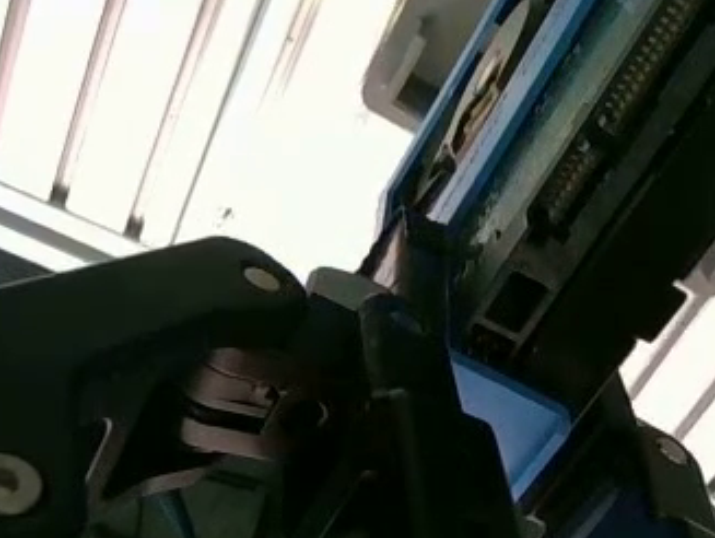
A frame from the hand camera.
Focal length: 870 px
Q: Depth check: which is nearer the camera, the surface at (687, 136) or the surface at (217, 512)?
A: The surface at (687, 136) is the nearer one.
Q: distance from camera to the surface at (604, 434)?
A: Roughly 132 mm from the viewpoint.
Q: Depth comparison between the surface at (370, 51) and the surface at (248, 276): which is farther?
A: The surface at (370, 51) is the more distant one.
Q: Which one's further back, the surface at (436, 316) or the surface at (31, 27)?
A: the surface at (31, 27)
Q: Determine the distance from the surface at (248, 276) to the surface at (217, 512).
A: Roughly 1478 mm in a straight line.
Q: Distance from the surface at (436, 316) to the surface at (31, 27)?
A: Around 358 mm, point to point.
